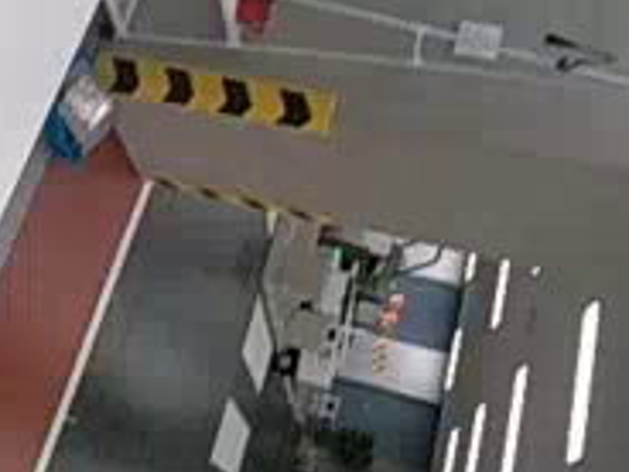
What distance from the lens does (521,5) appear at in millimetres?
2354

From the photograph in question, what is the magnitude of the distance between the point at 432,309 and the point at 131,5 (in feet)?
42.96

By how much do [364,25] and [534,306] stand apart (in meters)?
7.22

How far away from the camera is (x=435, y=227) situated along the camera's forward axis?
8.992ft

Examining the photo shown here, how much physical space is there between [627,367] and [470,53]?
3.88 m

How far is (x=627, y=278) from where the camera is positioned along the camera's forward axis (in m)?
2.76

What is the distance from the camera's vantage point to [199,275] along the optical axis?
4.59 m

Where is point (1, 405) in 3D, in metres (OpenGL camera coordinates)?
(-1.042, -0.570, -2.373)

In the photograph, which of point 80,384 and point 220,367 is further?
point 220,367

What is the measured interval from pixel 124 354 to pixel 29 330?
107.2 centimetres

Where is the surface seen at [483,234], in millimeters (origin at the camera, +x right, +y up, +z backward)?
(560, 11, -2691)

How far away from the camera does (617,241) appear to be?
2.51 m

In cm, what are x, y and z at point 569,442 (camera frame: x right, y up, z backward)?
(193.6, -160.6, -638.0)

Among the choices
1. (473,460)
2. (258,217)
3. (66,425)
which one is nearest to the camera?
(66,425)

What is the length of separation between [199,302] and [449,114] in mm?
2876

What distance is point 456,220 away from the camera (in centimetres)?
264.3

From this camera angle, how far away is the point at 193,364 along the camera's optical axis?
4923 mm

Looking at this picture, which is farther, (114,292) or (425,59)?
(114,292)

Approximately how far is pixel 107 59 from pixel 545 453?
6073mm

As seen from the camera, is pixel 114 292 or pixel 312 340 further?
pixel 312 340

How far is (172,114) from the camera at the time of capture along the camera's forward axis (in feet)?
7.91

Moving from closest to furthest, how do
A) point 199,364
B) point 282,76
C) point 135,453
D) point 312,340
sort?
point 282,76, point 135,453, point 199,364, point 312,340

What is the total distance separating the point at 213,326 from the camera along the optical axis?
5280mm
